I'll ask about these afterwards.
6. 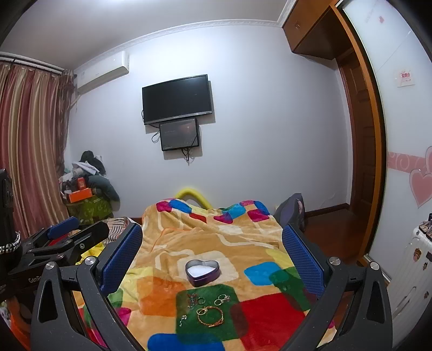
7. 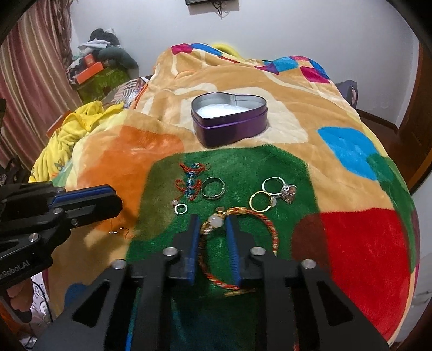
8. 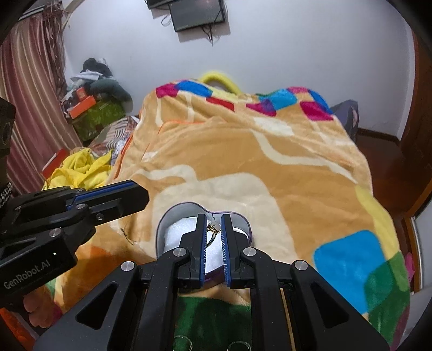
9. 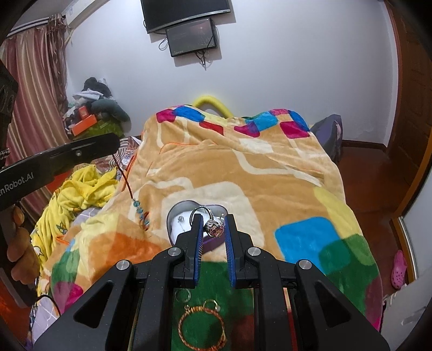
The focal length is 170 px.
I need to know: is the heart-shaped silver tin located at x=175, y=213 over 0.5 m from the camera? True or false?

false

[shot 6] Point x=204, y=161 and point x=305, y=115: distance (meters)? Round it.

About 1.3 m.

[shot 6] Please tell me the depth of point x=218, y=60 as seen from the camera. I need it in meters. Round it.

Somewhere near 1.5 m.

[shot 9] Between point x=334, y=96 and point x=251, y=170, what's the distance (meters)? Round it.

Estimated: 1.4 m.

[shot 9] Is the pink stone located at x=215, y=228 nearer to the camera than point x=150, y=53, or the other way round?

Should be the pink stone located at x=215, y=228.

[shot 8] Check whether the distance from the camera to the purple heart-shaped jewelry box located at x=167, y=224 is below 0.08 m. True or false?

false

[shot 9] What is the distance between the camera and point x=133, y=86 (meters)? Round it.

The camera is 1.4 m from point x=133, y=86.

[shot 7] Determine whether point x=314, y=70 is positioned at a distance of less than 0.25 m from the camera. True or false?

false

